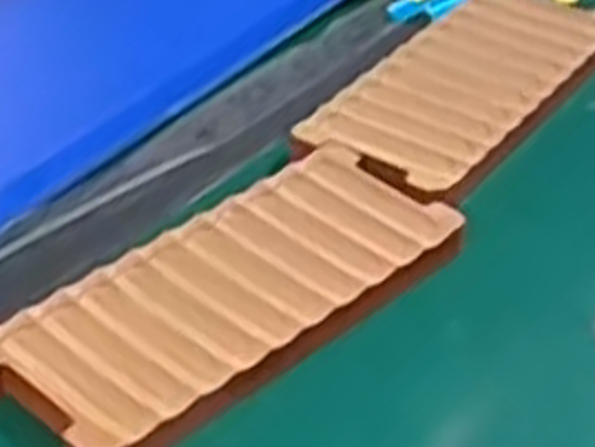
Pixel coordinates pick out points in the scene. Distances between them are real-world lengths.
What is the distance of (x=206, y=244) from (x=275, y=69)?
6.27 inches

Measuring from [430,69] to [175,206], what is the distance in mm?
146

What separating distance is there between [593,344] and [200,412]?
0.149 meters

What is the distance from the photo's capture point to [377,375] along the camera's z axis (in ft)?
1.616

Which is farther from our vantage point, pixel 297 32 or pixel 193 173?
pixel 297 32

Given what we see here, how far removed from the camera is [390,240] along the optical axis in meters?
0.541

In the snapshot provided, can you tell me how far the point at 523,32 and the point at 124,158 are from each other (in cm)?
19.7

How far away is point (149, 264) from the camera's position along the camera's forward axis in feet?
1.743

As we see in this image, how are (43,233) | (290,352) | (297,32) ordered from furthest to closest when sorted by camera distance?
(297,32) → (43,233) → (290,352)

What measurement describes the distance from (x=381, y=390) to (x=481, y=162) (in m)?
0.140

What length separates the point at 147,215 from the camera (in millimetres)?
562

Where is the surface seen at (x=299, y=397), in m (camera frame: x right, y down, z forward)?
(0.001, 0.058, 0.478)

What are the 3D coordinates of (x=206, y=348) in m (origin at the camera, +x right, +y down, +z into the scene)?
(-0.031, 0.043, 0.493)

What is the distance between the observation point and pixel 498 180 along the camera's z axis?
1.885 ft

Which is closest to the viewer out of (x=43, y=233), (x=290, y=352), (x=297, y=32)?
(x=290, y=352)

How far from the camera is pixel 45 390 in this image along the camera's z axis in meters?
0.477

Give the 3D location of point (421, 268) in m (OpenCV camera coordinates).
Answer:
(0.047, 0.017, 0.531)

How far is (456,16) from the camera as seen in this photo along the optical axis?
2.229 feet

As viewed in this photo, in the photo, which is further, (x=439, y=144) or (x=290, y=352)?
(x=439, y=144)

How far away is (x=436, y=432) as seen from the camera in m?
0.475

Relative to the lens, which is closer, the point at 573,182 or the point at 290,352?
the point at 290,352

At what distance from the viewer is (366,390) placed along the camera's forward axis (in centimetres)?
48.6

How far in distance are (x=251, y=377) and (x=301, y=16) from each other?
28.2 cm
